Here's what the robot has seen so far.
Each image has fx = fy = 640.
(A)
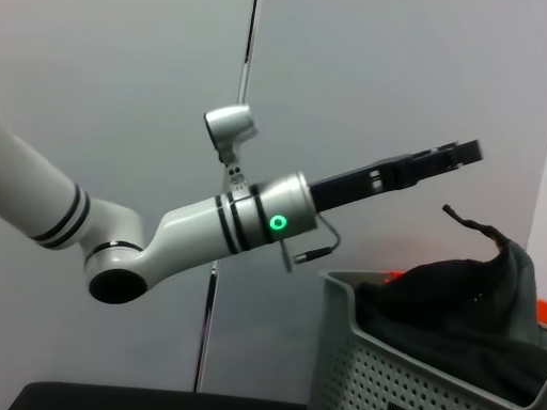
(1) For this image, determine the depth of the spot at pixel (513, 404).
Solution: 46.8 centimeters
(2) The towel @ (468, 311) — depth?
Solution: 58.2 centimeters
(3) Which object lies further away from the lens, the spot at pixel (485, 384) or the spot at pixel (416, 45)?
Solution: the spot at pixel (416, 45)
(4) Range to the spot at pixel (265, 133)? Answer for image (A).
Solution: 75.8 centimeters
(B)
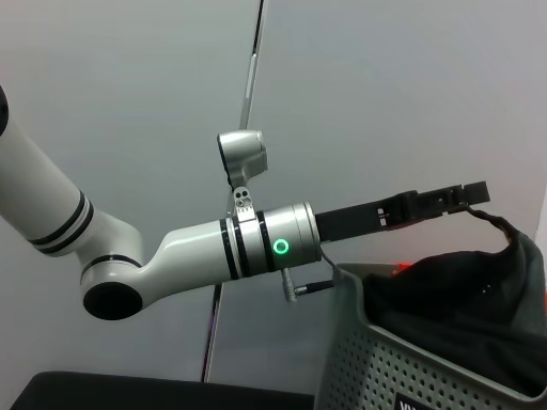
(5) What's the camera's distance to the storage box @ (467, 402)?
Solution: 50.2 centimeters
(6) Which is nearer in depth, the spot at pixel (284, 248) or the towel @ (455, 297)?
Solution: the spot at pixel (284, 248)
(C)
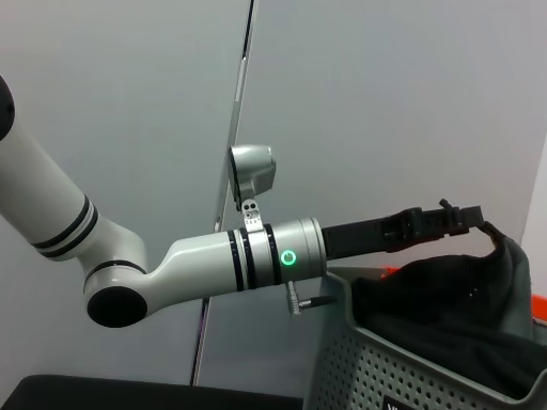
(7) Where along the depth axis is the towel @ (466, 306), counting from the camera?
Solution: 58.6 centimeters
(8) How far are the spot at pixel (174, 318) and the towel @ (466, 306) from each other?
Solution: 35.1 centimeters
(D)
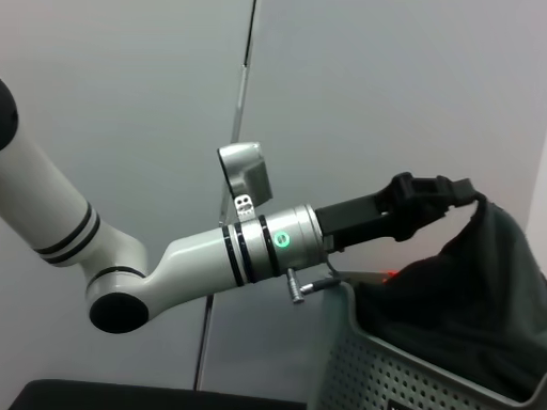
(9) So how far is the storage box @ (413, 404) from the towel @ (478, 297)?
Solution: 11.7 centimeters
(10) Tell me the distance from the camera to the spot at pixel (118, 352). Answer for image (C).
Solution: 76.6 centimeters
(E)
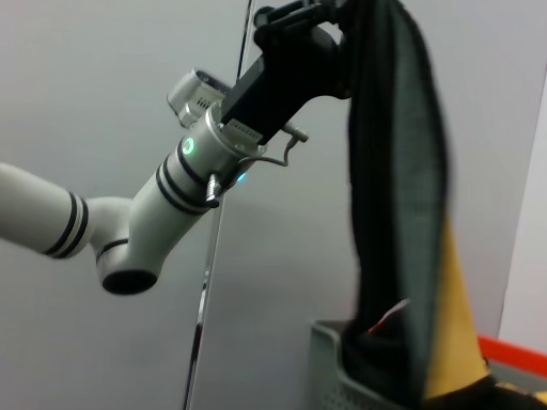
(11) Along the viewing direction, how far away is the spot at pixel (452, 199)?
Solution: 84.4 centimeters
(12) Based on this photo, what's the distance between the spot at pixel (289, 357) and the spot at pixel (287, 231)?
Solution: 15.6 centimeters
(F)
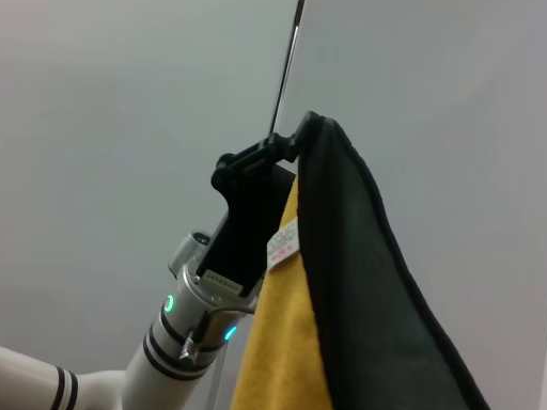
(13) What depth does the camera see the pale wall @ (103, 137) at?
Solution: 78.5 centimeters
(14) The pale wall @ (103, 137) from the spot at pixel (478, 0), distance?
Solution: 54.1 centimeters
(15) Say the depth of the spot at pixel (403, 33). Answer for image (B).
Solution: 76.8 centimeters
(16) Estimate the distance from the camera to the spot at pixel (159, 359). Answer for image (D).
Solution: 78.1 centimeters
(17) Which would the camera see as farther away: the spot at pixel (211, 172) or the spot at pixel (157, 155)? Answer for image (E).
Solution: the spot at pixel (157, 155)
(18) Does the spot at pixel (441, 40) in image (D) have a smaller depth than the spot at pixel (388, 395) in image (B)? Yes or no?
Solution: no
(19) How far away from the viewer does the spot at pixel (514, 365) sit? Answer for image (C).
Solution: 49.1 centimeters
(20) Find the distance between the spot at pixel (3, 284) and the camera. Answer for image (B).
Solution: 73.0 centimeters
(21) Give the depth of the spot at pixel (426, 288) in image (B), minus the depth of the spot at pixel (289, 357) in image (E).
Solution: -20.0 centimeters
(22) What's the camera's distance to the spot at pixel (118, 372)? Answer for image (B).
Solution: 76.6 centimeters
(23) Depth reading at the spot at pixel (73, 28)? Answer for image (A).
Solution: 71.2 centimeters
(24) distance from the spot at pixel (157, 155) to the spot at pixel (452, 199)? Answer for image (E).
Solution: 38.1 centimeters
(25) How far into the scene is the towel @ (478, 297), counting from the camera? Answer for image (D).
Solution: 59.5 centimeters
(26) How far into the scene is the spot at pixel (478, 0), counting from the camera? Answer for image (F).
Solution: 90.5 centimeters
